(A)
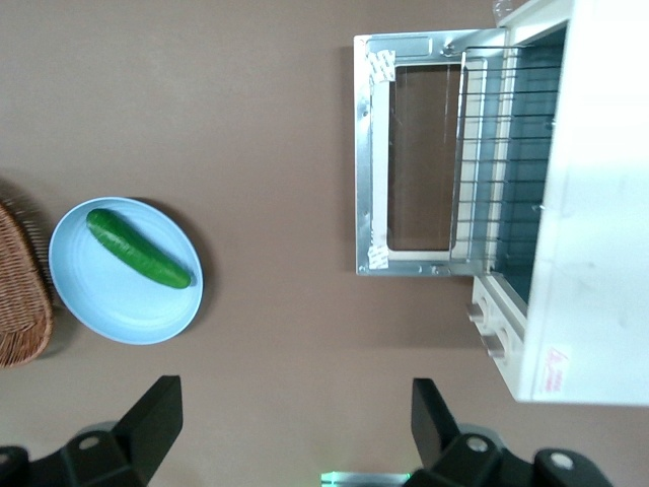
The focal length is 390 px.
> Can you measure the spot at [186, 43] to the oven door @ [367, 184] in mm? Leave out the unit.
282
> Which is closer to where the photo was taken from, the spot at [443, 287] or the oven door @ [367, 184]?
oven door @ [367, 184]
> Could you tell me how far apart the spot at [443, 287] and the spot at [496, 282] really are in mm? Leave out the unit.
127
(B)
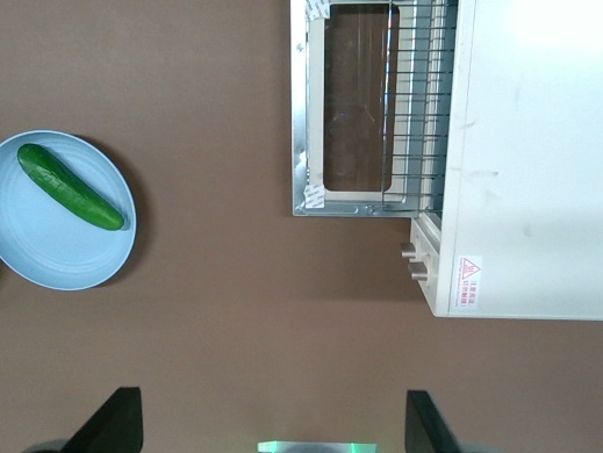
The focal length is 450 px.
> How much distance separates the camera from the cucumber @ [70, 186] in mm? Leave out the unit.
599
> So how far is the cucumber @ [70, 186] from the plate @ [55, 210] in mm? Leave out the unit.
68
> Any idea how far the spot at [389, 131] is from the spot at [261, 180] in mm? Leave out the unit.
184
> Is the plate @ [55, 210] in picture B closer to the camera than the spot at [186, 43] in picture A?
no
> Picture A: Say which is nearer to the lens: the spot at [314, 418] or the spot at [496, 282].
spot at [496, 282]
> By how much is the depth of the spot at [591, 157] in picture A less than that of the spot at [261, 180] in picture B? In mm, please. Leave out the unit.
328
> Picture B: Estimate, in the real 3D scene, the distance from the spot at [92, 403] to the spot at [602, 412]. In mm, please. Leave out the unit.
818
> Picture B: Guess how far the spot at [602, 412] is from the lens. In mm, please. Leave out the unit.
681
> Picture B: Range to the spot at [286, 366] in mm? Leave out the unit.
693
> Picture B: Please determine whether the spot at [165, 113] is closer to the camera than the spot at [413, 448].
no
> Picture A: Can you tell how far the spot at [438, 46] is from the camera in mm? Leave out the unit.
426
